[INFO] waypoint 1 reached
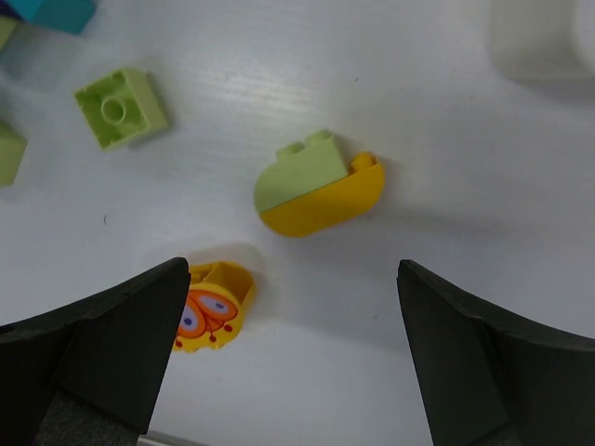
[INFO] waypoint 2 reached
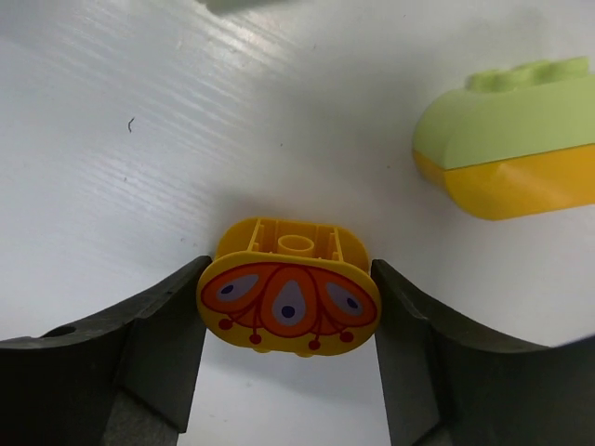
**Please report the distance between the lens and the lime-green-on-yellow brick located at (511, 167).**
roughly 10.7 cm

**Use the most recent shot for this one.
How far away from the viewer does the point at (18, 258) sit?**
roughly 15.1 cm

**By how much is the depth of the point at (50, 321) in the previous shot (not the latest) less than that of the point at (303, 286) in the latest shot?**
3.0 cm

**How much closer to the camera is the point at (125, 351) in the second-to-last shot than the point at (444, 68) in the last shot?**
2.8 cm

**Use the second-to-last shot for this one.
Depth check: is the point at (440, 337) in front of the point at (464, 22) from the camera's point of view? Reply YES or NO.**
YES

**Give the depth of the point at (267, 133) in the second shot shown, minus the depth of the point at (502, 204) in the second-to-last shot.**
-6.0 cm

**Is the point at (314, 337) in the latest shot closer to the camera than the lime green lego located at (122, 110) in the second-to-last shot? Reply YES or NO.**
YES

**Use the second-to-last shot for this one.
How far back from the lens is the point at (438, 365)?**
roughly 10.4 cm

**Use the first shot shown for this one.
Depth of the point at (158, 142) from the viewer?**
roughly 20.5 cm

